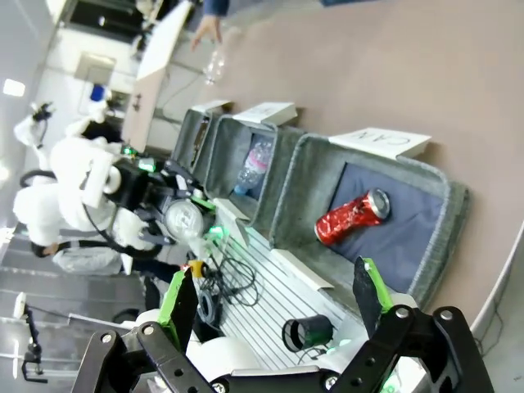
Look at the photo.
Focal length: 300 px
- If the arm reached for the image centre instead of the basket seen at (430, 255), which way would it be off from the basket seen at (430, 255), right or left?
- Left.
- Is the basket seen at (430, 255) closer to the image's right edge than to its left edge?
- Yes.
